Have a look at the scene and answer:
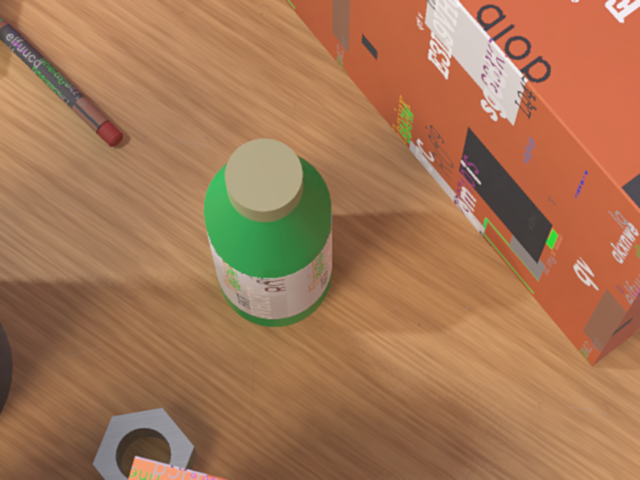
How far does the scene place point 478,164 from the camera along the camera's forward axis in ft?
2.29

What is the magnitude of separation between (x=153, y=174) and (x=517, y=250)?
0.18 metres

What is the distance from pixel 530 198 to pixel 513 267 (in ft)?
0.29

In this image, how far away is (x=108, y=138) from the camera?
0.77 metres

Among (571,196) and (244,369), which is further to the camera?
(244,369)

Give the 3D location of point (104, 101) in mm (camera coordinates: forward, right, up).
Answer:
(784, -103, 66)

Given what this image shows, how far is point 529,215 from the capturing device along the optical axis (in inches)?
26.83

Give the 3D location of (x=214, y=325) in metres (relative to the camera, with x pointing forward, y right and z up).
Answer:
(0.749, -0.048, -0.039)

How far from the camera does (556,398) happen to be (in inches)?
29.03

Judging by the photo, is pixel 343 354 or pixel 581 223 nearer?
pixel 581 223

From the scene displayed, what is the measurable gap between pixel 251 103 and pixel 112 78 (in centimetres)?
6.8

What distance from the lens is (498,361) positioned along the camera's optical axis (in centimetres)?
74.3

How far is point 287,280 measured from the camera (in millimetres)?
681

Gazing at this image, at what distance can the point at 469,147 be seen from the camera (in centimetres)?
69.4

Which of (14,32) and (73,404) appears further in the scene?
(14,32)

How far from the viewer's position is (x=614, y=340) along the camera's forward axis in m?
0.71

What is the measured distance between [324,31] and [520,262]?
145 mm
